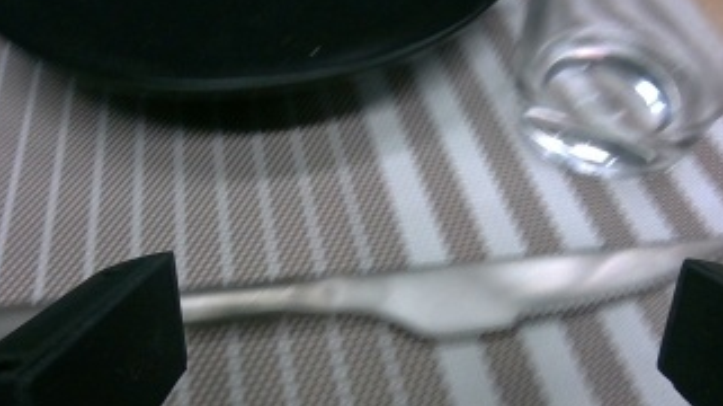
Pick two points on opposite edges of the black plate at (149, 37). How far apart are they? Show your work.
Physical size ~ 14.0 cm
Edge pixels: (12, 39), (440, 39)
Apparent size = 440 - 12 = 428 px
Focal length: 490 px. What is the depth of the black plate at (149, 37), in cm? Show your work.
Depth = focal length * physical size / apparent size = 490 * 14.0 / 428 = 16.0 cm
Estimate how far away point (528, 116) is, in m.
0.169
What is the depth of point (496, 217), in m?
0.146
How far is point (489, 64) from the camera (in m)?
0.183
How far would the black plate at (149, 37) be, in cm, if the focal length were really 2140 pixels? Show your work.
Depth = focal length * physical size / apparent size = 2140 * 14.0 / 428 = 70.0 cm
